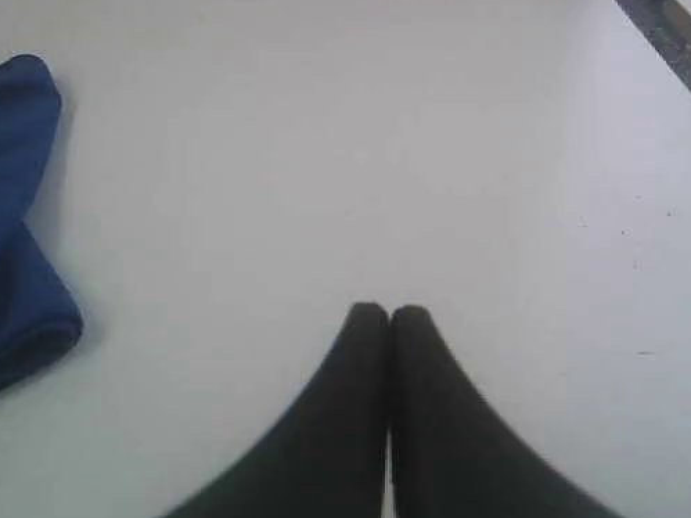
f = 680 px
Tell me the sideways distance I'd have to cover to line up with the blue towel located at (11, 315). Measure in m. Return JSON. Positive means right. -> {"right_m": -0.169}
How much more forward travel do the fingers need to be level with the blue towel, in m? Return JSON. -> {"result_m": 0.173}
